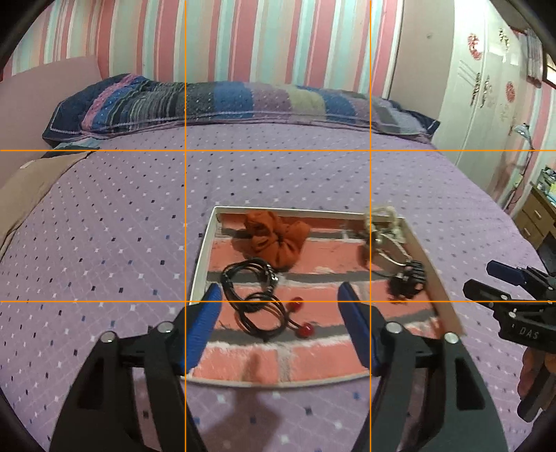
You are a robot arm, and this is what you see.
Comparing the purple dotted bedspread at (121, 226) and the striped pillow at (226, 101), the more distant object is the striped pillow.
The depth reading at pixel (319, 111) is 0.840 meters.
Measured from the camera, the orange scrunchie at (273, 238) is 0.276 meters away.
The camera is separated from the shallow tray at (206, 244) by 0.264 meters.
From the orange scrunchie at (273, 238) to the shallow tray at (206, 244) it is 0.087 meters.
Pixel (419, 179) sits 0.583 meters from the camera.
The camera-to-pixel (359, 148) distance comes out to 0.705 meters.
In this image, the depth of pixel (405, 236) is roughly 0.333 meters.
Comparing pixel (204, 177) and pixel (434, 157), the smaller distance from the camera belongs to pixel (204, 177).
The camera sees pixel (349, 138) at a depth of 0.784 meters.
